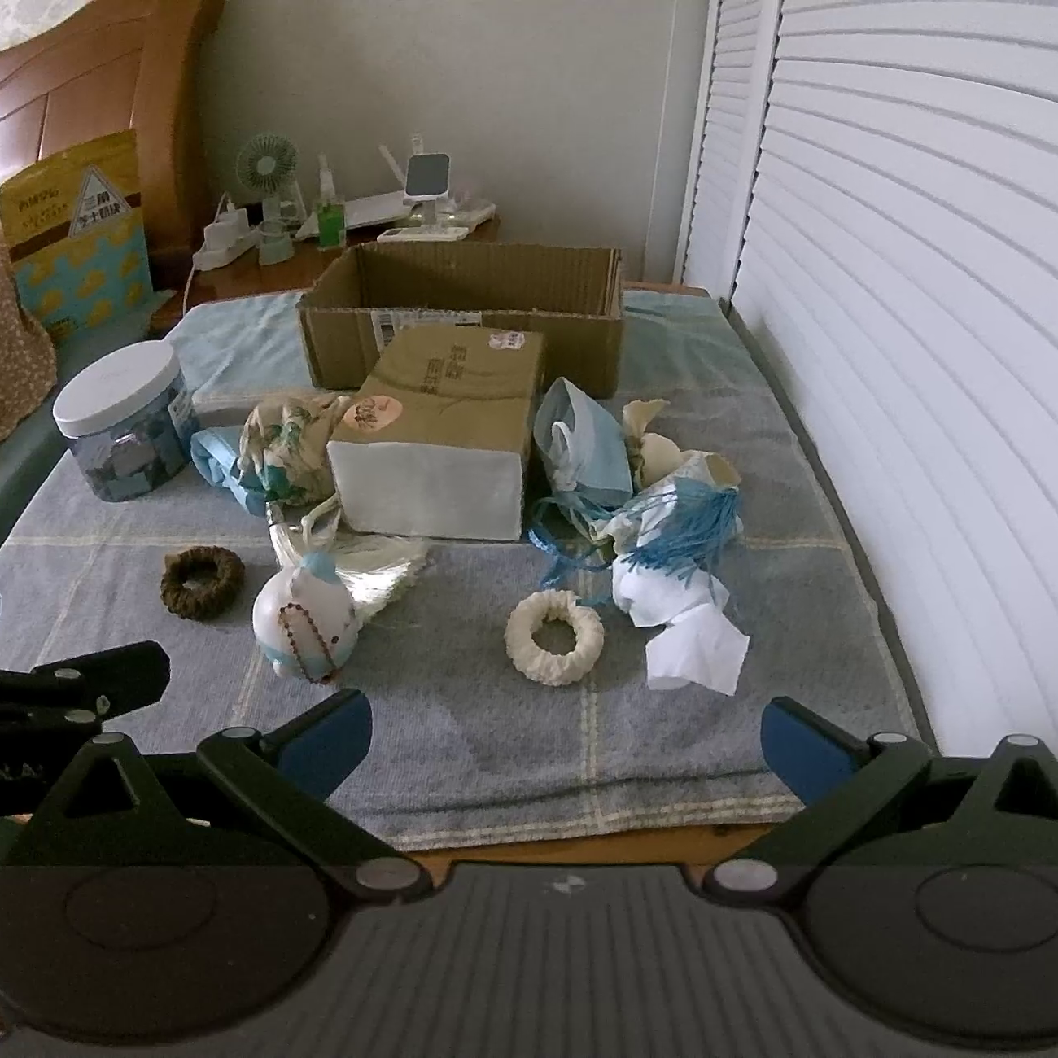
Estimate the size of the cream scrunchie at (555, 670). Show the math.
True span ≈ 4.1 cm
Edge pixels: (520, 671), (585, 606)
Span in pixels = √((585 − 520)² + (671 − 606)²) = 92 px
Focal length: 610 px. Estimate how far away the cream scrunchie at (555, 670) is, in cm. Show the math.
Depth = focal length × true span ÷ span in pixels = 610 × 4.1 ÷ 92 = 27.2 cm
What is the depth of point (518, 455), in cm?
27.2
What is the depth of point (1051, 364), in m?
0.17
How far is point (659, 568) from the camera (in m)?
0.25
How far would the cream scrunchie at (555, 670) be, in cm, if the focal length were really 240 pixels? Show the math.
Depth = focal length × true span ÷ span in pixels = 240 × 4.1 ÷ 92 = 10.7 cm
